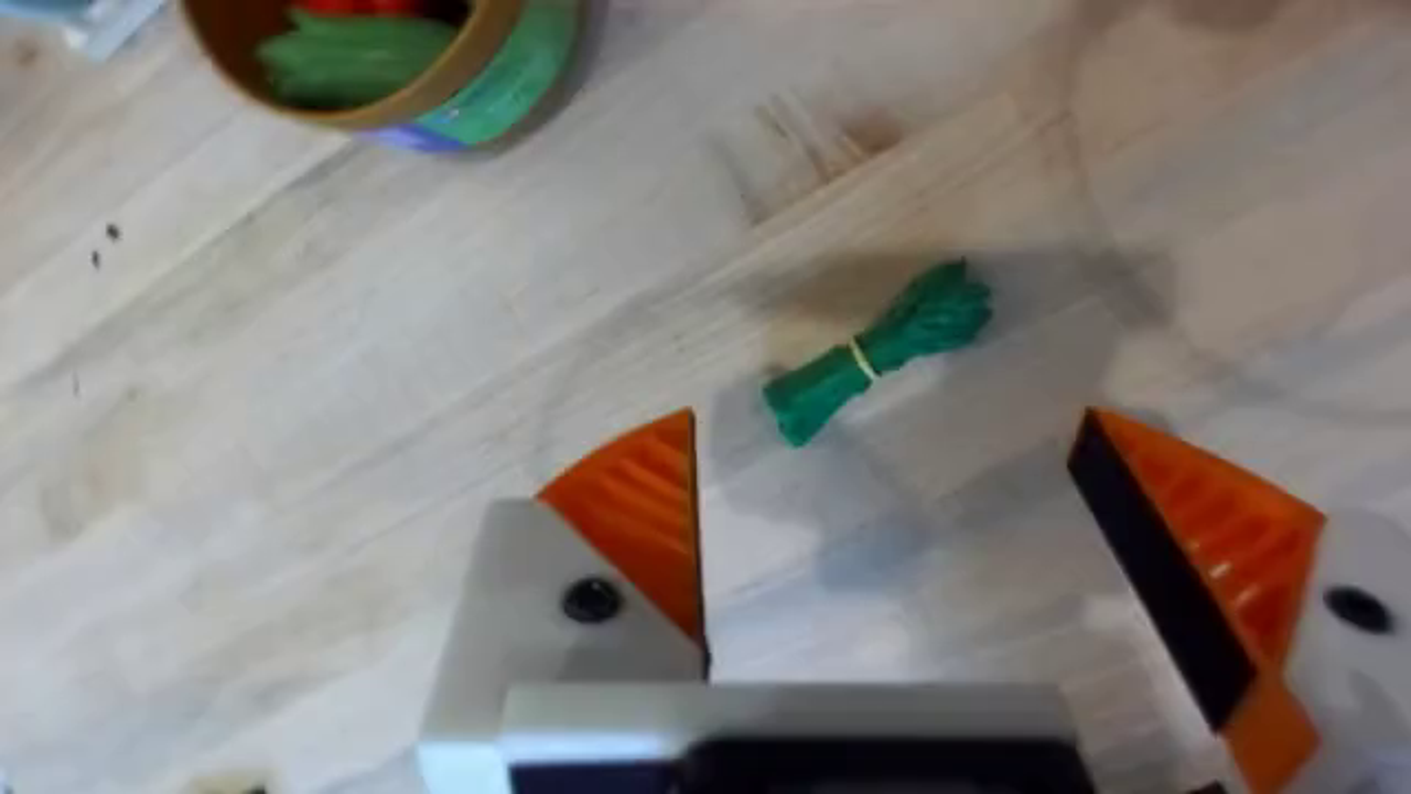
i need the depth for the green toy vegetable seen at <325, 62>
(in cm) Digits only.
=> 30.7
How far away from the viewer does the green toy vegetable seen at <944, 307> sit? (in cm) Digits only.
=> 30.7
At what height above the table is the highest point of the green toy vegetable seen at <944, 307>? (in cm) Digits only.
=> 2.7
